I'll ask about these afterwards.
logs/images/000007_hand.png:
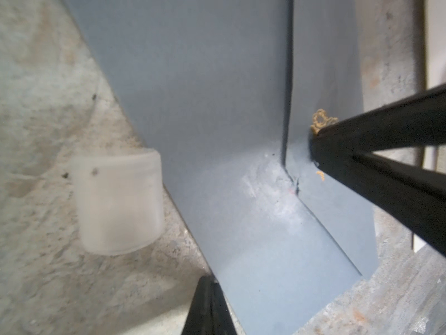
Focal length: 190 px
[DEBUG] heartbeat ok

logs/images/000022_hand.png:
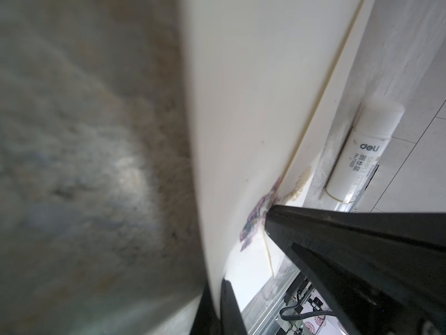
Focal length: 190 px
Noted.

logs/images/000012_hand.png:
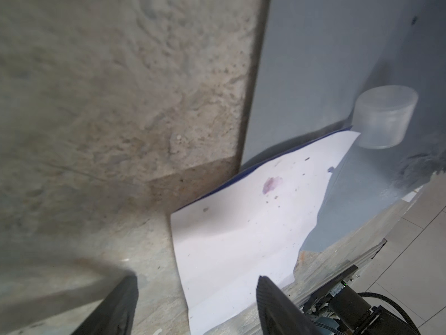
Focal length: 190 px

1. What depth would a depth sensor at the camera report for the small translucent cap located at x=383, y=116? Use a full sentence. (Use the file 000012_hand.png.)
Measured from the camera, the small translucent cap located at x=383, y=116 is 112 mm away.
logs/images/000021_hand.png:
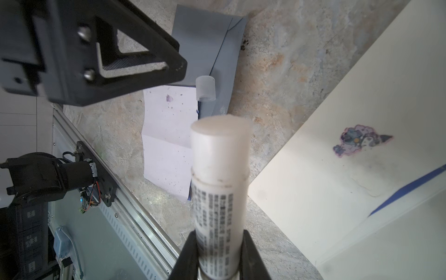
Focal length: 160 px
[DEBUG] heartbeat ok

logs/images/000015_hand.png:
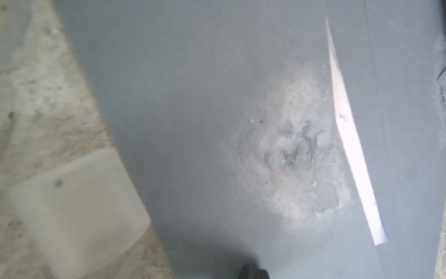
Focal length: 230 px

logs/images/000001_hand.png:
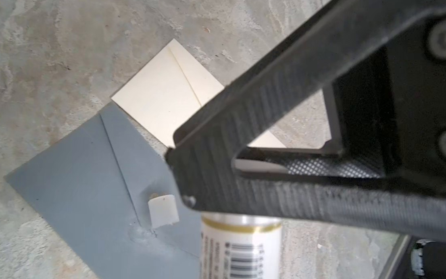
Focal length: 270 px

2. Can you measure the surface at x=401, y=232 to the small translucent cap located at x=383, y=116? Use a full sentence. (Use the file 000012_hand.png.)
The Euclidean distance from the surface at x=401, y=232 to the small translucent cap located at x=383, y=116 measures 717 mm.
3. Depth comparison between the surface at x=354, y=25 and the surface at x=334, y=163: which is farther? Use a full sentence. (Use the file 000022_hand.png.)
Of the surface at x=354, y=25 and the surface at x=334, y=163, the one with the larger depth is the surface at x=334, y=163.
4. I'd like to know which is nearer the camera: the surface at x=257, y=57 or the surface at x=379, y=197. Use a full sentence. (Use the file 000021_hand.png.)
The nearer to the camera, of the surface at x=257, y=57 and the surface at x=379, y=197, is the surface at x=379, y=197.
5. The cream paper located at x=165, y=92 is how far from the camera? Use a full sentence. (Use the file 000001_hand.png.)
The depth of the cream paper located at x=165, y=92 is 309 mm.
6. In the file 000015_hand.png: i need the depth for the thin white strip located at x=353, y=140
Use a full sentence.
Along the camera's viewing axis, the thin white strip located at x=353, y=140 is 93 mm out.
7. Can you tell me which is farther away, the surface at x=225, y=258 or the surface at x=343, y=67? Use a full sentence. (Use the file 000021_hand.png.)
Comparing how far the surface at x=225, y=258 and the surface at x=343, y=67 are from the camera, the farther is the surface at x=343, y=67.
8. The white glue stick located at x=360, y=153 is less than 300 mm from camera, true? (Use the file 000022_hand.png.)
yes
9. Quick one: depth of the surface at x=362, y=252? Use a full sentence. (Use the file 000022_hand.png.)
The camera's distance to the surface at x=362, y=252 comes out to 71 mm.
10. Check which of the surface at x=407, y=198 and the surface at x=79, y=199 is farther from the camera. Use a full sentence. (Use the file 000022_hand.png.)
Out of the surface at x=407, y=198 and the surface at x=79, y=199, the one further from the camera is the surface at x=407, y=198.
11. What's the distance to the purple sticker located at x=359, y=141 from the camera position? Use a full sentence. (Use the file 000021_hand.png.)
The camera is separated from the purple sticker located at x=359, y=141 by 144 mm.
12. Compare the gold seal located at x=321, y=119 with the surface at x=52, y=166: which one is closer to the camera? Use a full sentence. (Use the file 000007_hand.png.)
Checking the gold seal located at x=321, y=119 against the surface at x=52, y=166, the one with less depth is the surface at x=52, y=166.
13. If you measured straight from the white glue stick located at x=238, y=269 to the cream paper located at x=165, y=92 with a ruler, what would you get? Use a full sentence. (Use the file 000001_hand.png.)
The estimated distance from the cream paper located at x=165, y=92 to the white glue stick located at x=238, y=269 is 257 mm.
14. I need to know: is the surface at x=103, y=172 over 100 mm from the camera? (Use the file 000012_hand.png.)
no
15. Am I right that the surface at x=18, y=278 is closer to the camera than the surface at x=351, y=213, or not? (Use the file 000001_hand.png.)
no
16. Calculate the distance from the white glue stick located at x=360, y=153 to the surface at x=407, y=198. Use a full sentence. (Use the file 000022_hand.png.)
The distance of the white glue stick located at x=360, y=153 from the surface at x=407, y=198 is about 526 mm.
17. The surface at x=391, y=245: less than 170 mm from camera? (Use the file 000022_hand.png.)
yes
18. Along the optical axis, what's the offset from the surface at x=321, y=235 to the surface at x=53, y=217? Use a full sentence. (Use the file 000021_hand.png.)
The surface at x=53, y=217 is farther from the camera than the surface at x=321, y=235 by 509 mm.
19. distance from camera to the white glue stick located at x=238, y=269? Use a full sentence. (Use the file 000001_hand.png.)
Judging by eye, the white glue stick located at x=238, y=269 is 76 mm from the camera.
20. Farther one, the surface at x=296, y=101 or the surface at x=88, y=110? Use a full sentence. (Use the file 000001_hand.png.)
Of the surface at x=296, y=101 and the surface at x=88, y=110, the one farther from the camera is the surface at x=88, y=110.
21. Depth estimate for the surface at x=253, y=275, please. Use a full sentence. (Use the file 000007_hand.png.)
The surface at x=253, y=275 lies at roughly 104 mm from the camera.
